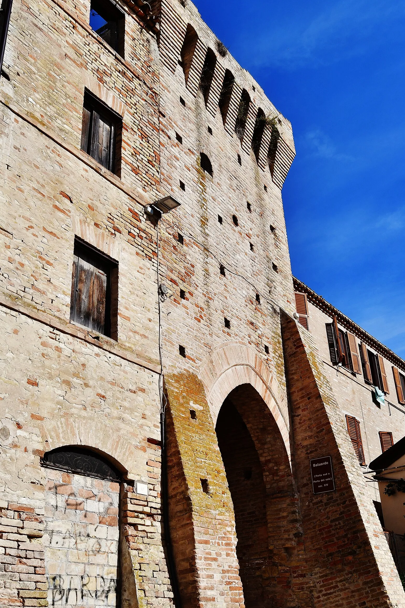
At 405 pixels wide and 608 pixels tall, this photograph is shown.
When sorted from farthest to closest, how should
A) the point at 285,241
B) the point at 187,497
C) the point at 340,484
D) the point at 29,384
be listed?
the point at 285,241
the point at 340,484
the point at 187,497
the point at 29,384

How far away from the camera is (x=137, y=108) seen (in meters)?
10.1

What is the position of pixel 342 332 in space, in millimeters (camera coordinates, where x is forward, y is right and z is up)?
(18530, 4287, -897)

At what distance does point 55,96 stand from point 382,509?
12.1 metres

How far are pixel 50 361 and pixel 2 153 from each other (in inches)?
95.9

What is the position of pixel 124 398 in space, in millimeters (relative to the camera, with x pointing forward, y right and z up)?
(7442, -974, -1183)

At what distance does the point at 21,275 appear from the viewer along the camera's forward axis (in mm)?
6548

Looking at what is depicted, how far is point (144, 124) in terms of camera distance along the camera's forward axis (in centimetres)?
1019

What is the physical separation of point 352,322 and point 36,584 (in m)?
15.5

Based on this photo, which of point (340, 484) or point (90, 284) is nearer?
point (90, 284)

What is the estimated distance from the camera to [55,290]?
696 centimetres

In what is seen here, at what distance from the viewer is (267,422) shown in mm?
11465

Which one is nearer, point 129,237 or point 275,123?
point 129,237

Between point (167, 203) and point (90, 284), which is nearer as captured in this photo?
point (90, 284)

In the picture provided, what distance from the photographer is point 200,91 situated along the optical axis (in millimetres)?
12933

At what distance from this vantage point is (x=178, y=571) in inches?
282

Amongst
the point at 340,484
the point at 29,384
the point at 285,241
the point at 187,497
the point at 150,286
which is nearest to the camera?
the point at 29,384

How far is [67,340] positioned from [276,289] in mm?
7263

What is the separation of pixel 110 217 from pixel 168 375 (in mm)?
2359

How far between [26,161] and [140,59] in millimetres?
4568

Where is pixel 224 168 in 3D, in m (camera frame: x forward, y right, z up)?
(12.94, 0.47, 2.88)

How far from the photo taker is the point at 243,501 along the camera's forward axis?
465 inches

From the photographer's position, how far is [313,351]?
13.1 meters
